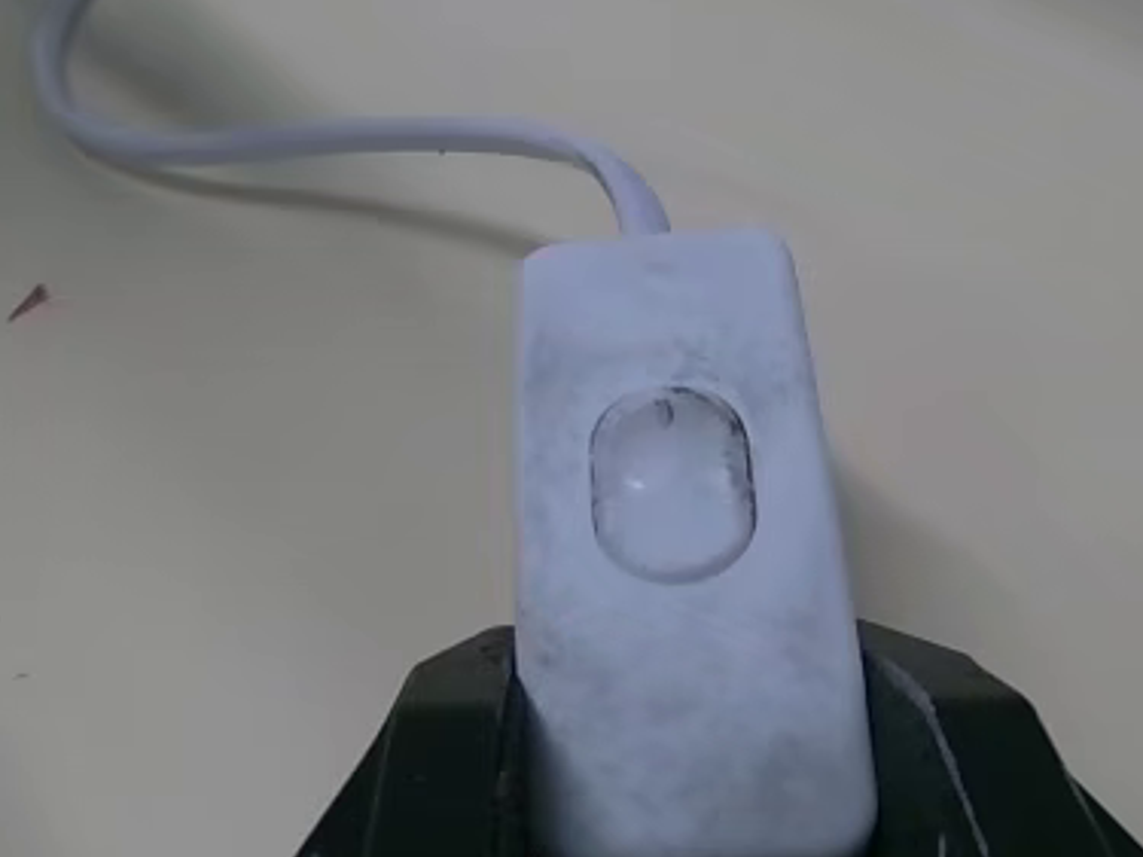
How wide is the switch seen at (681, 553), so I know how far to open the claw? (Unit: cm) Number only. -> 1.2
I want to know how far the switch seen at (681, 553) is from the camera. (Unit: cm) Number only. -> 8.7
